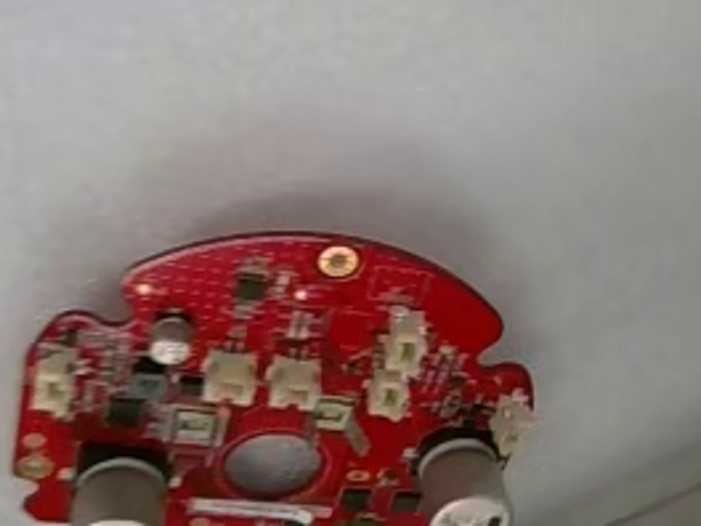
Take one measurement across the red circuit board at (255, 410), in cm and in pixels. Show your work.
True size ≈ 9.0 cm
Endpoints: (22, 410), (529, 410)
Size in the image = 529 − 22 = 507 px
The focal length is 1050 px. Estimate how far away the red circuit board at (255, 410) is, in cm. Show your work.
Distance from the camera = focal length × true size / size in the image = 1050 × 9.0 / 507 = 18.6 cm
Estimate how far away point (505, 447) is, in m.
0.198
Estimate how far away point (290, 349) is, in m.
0.180
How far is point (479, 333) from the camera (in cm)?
18.6
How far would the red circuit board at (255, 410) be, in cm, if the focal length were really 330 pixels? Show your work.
Distance from the camera = focal length × true size / size in the image = 330 × 9.0 / 507 = 5.9 cm
